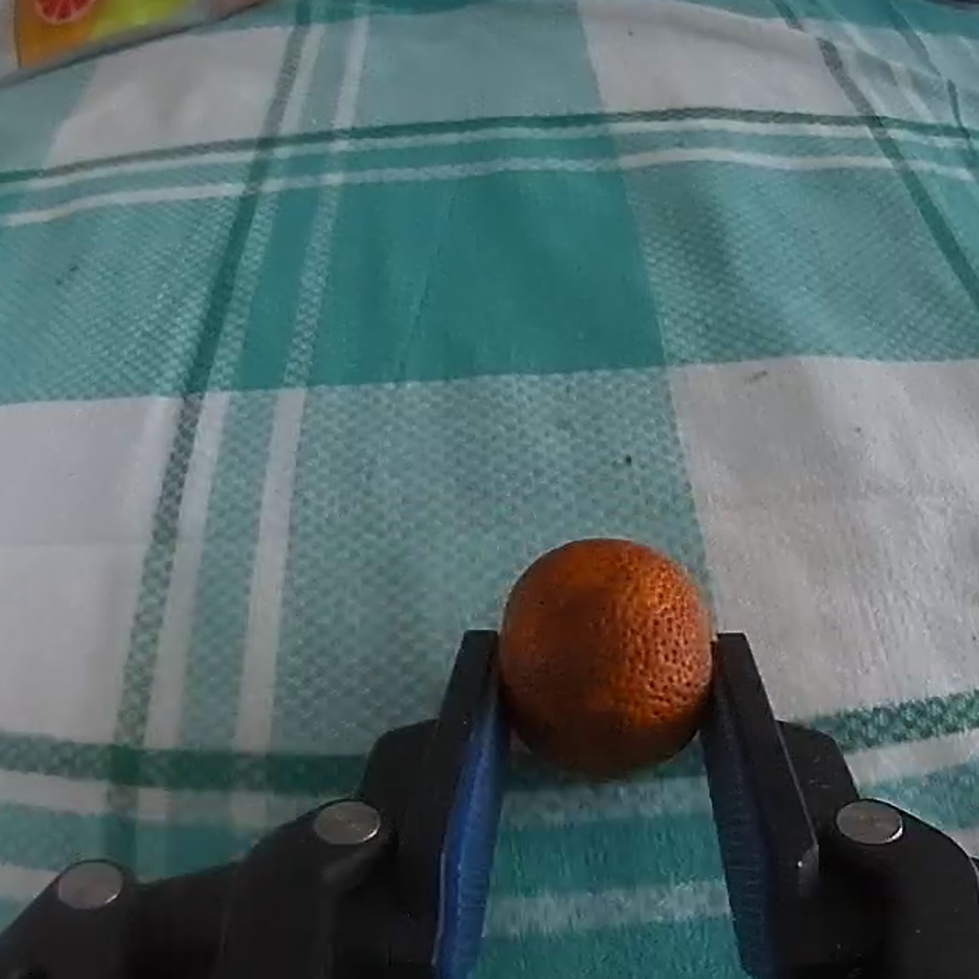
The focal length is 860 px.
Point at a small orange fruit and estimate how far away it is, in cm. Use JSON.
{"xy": [605, 631], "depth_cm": 10.2}
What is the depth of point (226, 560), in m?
0.142
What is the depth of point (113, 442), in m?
0.156
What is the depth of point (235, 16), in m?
0.276
